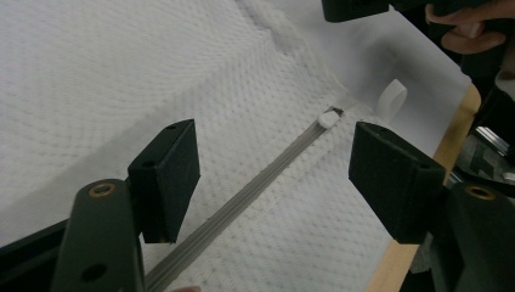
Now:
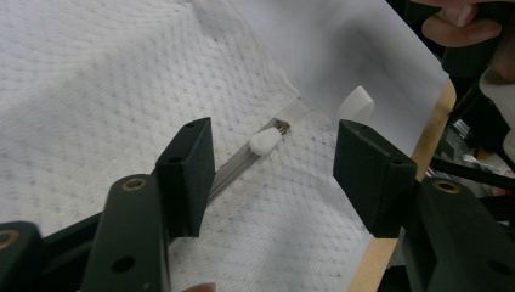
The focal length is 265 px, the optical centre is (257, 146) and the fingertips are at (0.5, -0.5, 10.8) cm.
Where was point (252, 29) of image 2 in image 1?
[311, 45]
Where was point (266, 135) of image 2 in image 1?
[329, 115]
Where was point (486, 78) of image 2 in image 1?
[500, 77]
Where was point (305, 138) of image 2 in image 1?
[355, 119]
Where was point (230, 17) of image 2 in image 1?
[296, 37]
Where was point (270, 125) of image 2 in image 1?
[330, 110]
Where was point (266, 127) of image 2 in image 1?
[327, 111]
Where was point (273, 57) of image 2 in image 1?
[327, 65]
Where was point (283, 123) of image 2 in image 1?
[338, 110]
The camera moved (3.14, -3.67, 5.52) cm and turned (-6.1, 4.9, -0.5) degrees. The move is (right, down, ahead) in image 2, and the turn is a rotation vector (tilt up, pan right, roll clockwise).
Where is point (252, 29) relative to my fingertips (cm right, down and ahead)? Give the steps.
In image 1: (311, 45)
Lens distortion: small
With the camera's turn undone = (311, 45) rotated by (6.1, -4.9, 0.5) degrees = (291, 13)
Parallax in x = 291 - 252 = 39 px
Pixels from centre = 291 - 257 = 34 px
Depth = (focal length · move right - pixels from centre · move ahead) / parallax = (265 · 3.14 - 34 · 5.52) / 39 = (832.1 - 187.68) / 39 = 644.42 / 39 = 16.5 cm
Right of the camera = (x - centre x) · depth / focal length = (252 - 257) · 16.5 / 265 = -0.3 cm
Down from the camera = (y - centre y) · depth / focal length = (29 - 146) · 16.5 / 265 = -7.3 cm
From the fingertips = (right, down, depth) - fingertips = (-0.3, -7.3, 16.5) - (0.5, -0.5, 10.8) = (-0.8, -6.8, 5.7) cm
Between the fingers? no
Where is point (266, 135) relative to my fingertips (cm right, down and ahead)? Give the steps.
In image 1: (329, 115)
Lens distortion: small
With the camera's turn undone = (329, 115) rotated by (6.1, -4.9, 0.5) degrees = (307, 87)
Parallax in y = 87 - 135 = -48 px
Pixels from centre = 87 - 146 = -59 px
Depth = (focal length · move down - pixels from centre · move ahead) / parallax = (265 · (-3.67) - (-59) · 5.52) / (-48) = (-972.55 - (-325.68)) / (-48) = -646.87 / (-48) = 13.5 cm
Right of the camera = (x - centre x) · depth / focal length = (266 - 257) · 13.5 / 265 = 0.5 cm
Down from the camera = (y - centre y) · depth / focal length = (135 - 146) · 13.5 / 265 = -0.6 cm
From the fingertips = (right, down, depth) - fingertips = (0.5, -0.6, 13.5) - (0.5, -0.5, 10.8) = (0.0, -0.1, 2.7) cm
Between the fingers? no
